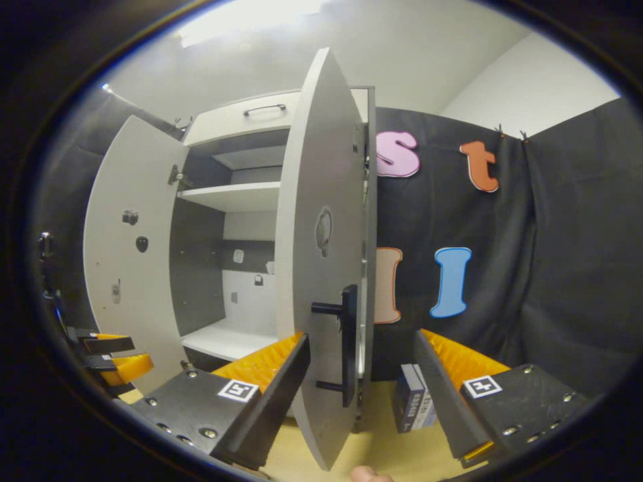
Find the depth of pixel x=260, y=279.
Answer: approximately 71.8 cm
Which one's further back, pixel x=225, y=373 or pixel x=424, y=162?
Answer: pixel x=424, y=162
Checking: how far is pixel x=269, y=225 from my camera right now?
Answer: approximately 71.4 cm
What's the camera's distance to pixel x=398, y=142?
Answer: approximately 69.6 cm
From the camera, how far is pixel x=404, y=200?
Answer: approximately 68.5 cm
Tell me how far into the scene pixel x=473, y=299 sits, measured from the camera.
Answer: approximately 62.0 cm
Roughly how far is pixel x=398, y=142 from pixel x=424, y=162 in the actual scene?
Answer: approximately 13.5 cm
